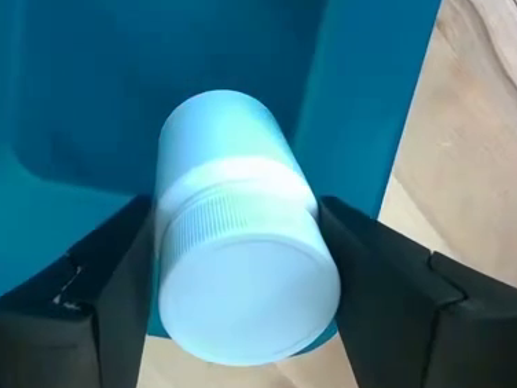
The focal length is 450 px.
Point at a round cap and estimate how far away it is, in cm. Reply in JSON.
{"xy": [249, 284], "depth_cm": 8.4}
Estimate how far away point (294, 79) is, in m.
0.17
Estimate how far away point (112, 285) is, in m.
0.07
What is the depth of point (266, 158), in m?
0.10
